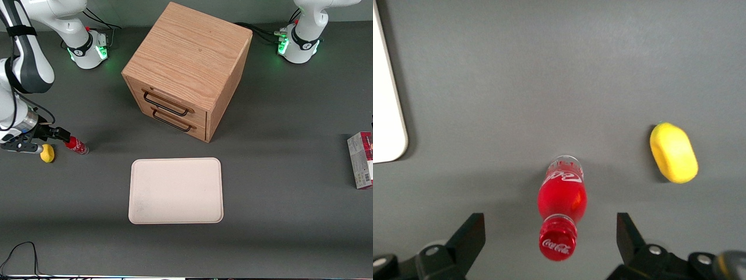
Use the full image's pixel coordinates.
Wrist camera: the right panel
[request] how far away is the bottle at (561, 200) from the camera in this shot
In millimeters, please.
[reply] 193
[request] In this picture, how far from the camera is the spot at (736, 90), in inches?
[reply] 13
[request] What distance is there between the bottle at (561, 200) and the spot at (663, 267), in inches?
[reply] 5
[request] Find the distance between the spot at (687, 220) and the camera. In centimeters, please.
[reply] 35
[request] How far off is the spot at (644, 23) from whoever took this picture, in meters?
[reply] 0.31
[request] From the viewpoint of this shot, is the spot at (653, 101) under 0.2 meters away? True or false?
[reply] false
